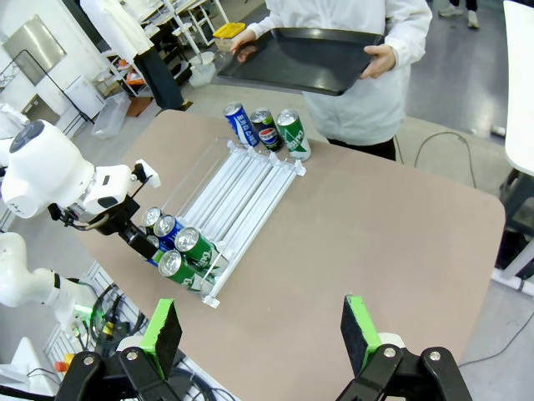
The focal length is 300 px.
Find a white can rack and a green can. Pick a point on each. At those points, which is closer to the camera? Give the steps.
White can rack: pixel (236, 184), depth: about 76.5 cm
Green can: pixel (189, 241), depth: about 54.3 cm
Compare the depths: 54.3 < 76.5
Answer: green can
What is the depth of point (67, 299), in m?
0.811
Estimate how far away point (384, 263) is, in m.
0.541
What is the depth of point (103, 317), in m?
0.854
